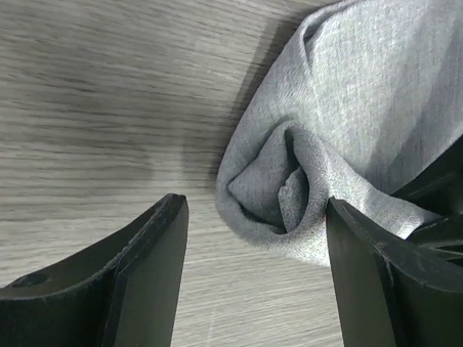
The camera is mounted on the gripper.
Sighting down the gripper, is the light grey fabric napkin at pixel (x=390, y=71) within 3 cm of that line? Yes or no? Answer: No.
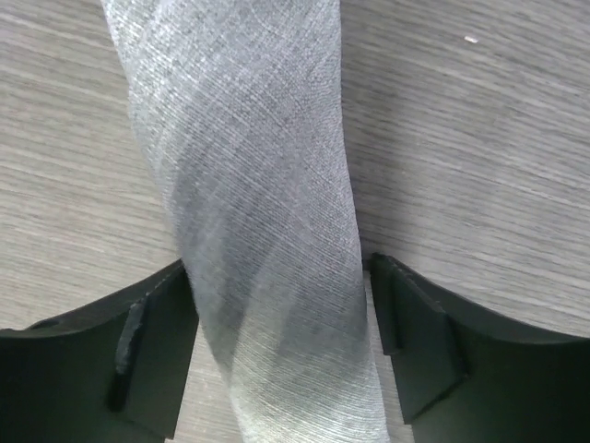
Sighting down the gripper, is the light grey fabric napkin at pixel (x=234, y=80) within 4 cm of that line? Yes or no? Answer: No.
